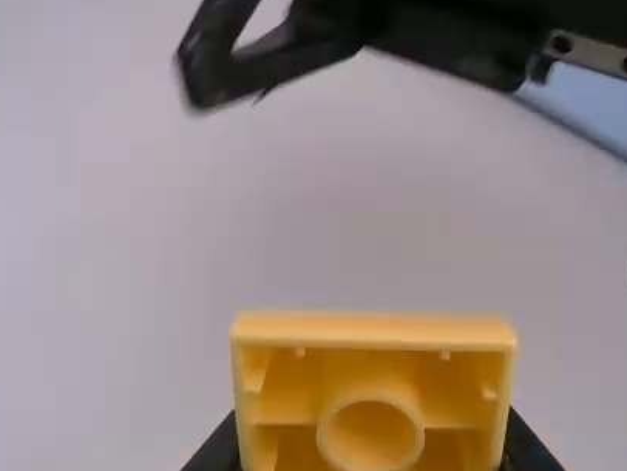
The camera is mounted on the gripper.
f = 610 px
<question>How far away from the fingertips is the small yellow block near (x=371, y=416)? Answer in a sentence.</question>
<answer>Right now, the small yellow block near (x=371, y=416) is 0.017 m from the gripper tips.</answer>
